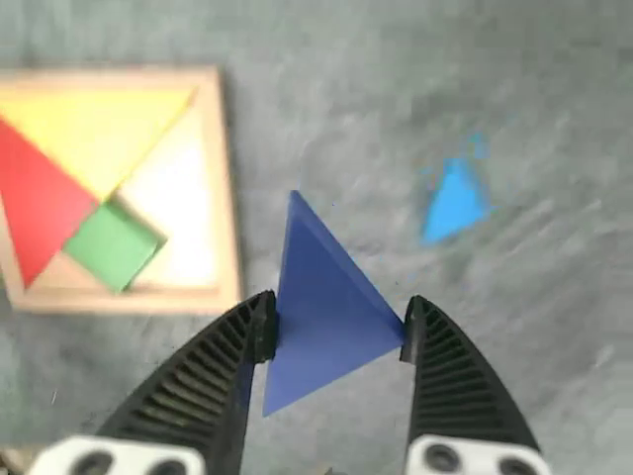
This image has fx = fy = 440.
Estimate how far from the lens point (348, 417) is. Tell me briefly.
It's roughly 0.263 metres from the lens.
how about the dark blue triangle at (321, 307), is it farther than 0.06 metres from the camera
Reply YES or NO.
YES
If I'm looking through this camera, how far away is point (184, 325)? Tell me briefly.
Point (184, 325) sits about 0.249 metres away.
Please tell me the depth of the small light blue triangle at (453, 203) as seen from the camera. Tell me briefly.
The small light blue triangle at (453, 203) sits about 0.216 metres away.
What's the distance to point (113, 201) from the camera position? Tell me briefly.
Maybe 0.226 metres.
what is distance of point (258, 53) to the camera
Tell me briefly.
About 0.206 metres.
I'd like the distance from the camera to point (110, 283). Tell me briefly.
I'd say 0.232 metres.
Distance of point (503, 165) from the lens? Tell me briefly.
0.214 metres.
